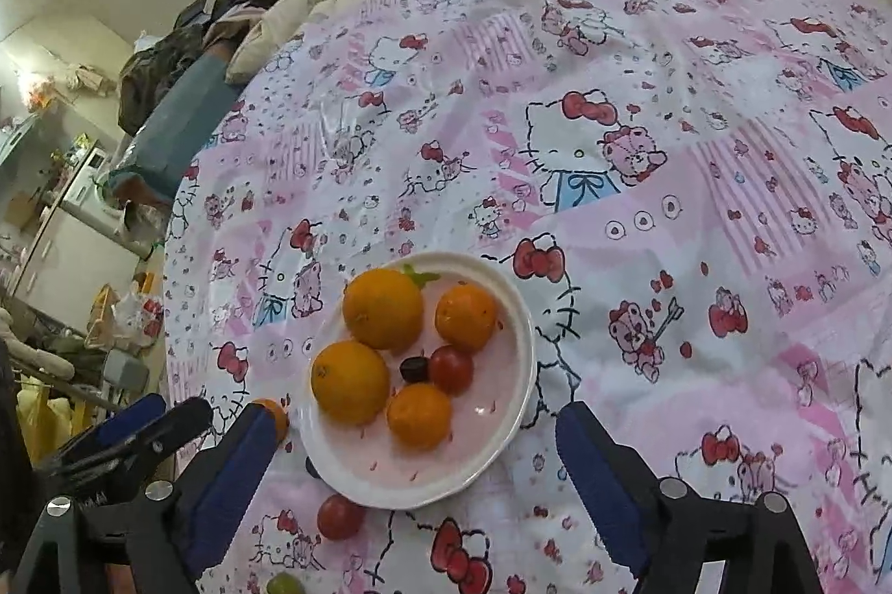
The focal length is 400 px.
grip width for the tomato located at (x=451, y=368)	3.2 centimetres
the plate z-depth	27.9 centimetres
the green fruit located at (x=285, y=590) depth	24.4 centimetres
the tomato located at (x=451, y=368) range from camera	26.5 centimetres
